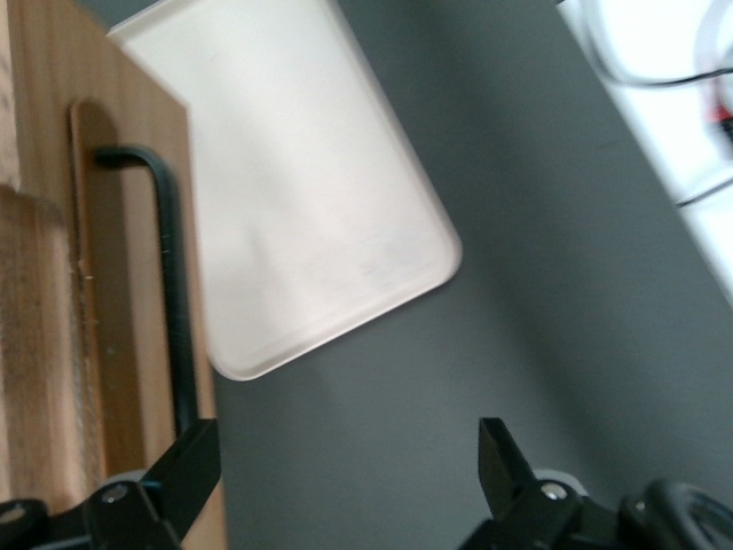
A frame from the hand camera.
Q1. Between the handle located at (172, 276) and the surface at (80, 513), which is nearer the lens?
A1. The surface at (80, 513)

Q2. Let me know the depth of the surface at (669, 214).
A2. 44.1 cm

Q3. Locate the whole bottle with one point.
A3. Whole bottle not visible

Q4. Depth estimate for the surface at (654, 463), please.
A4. 43.6 cm

